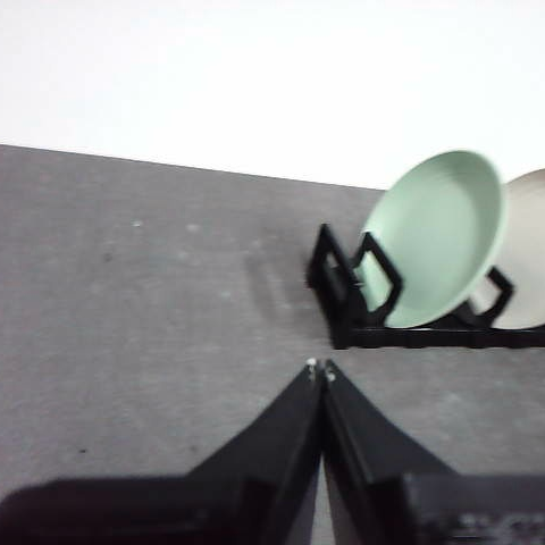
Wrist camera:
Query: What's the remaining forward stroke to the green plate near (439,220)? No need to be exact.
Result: It's 0.42 m.
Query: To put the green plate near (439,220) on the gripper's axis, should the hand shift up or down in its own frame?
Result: It's down.
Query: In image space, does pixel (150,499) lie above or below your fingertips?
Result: Pixel (150,499) appears below the fingertips in the shot.
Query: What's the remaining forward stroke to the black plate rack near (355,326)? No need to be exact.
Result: It's 0.34 m.
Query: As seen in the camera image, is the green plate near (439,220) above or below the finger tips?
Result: The green plate near (439,220) appears above the finger tips in the camera image.
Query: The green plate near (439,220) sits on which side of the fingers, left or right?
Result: The answer is right.
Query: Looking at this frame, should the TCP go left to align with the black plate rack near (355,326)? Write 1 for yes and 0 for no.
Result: 0
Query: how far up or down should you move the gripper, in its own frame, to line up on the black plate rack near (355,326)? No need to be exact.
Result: Move the gripper 0.15 m down.
